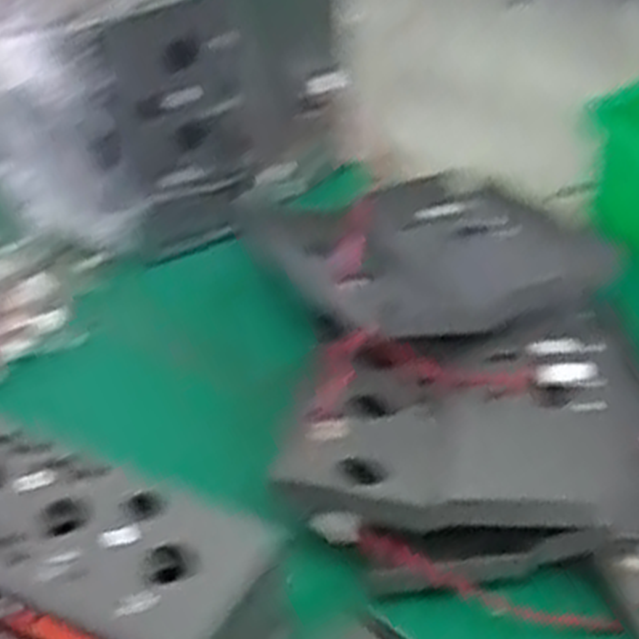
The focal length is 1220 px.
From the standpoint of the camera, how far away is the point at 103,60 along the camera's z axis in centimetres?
65.2

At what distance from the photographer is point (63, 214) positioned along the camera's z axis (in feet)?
2.361

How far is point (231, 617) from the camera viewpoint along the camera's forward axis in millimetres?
447

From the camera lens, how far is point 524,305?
62.0 cm

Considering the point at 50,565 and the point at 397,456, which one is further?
the point at 397,456

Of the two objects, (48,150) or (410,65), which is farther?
(410,65)

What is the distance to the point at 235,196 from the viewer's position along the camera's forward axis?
73.6 cm

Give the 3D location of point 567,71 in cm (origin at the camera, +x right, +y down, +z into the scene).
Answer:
(18.4, -18.4, 95.4)

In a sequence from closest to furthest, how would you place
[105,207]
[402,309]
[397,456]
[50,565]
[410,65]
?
[50,565] → [397,456] → [402,309] → [105,207] → [410,65]

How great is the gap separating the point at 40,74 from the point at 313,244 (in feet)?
0.625

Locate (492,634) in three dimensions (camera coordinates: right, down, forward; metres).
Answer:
(0.074, 0.135, 0.522)

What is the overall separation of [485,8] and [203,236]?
0.353 m

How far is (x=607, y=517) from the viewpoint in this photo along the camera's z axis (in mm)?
523

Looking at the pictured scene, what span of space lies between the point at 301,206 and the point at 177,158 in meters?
0.101

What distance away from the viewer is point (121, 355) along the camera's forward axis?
674 mm

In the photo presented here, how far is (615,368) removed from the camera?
1.931ft

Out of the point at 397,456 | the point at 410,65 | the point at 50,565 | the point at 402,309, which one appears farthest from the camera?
the point at 410,65

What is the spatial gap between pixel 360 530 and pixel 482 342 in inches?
5.07

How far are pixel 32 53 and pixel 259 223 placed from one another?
0.169 meters

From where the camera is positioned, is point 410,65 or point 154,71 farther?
point 410,65

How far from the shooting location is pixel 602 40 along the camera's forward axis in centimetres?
94.4

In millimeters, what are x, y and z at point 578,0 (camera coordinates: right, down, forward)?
(189, -233, 945)

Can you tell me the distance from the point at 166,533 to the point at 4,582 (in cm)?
6.5
